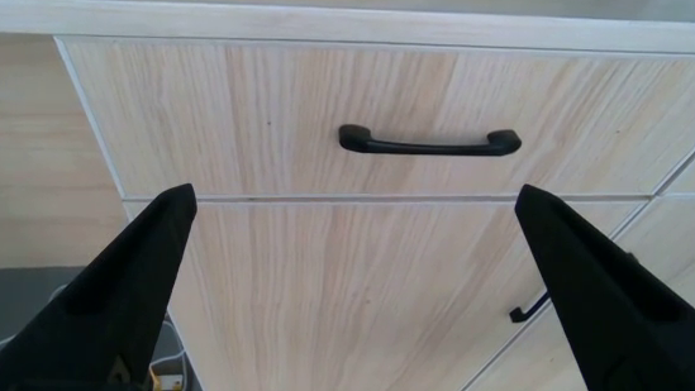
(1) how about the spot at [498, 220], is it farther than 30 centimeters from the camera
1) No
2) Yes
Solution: 2) Yes
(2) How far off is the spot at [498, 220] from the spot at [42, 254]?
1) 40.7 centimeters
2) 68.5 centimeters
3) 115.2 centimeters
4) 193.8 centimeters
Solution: 3) 115.2 centimeters
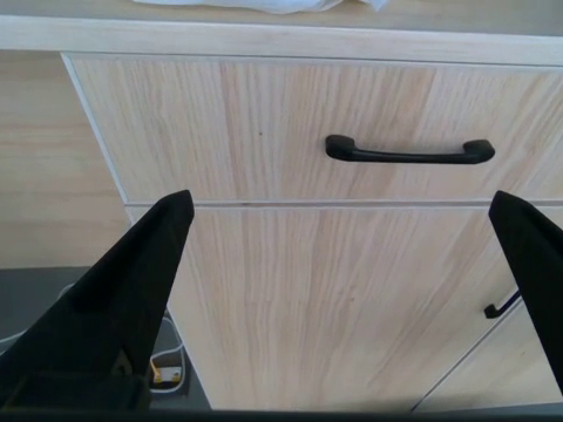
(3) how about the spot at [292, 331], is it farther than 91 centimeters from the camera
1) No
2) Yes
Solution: 1) No
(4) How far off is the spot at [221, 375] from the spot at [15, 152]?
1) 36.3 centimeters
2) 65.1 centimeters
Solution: 2) 65.1 centimeters
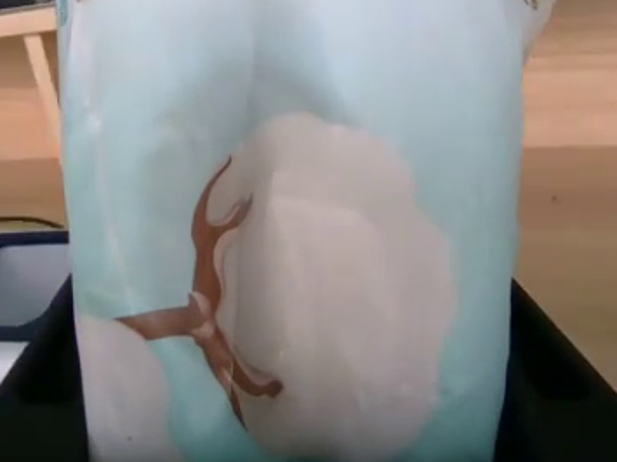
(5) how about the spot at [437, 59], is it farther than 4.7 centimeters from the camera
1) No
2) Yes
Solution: 2) Yes
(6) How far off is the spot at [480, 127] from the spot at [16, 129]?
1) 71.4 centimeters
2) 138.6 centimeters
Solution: 1) 71.4 centimeters
